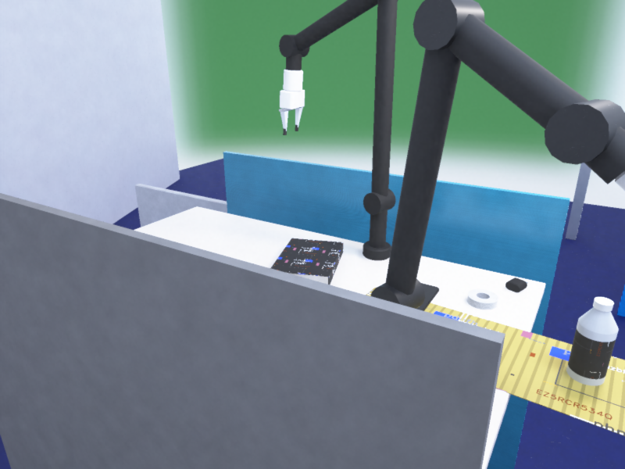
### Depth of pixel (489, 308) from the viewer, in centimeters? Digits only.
112.8

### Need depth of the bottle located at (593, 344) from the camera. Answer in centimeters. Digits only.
84.6

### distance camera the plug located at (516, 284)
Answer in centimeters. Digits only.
120.1

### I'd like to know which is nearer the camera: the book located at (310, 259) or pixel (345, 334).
pixel (345, 334)

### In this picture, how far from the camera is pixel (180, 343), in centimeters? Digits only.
75.0

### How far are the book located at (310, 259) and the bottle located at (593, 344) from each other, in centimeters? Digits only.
71.4

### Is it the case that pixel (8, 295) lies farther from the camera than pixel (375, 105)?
No

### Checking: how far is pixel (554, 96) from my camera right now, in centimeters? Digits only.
61.9

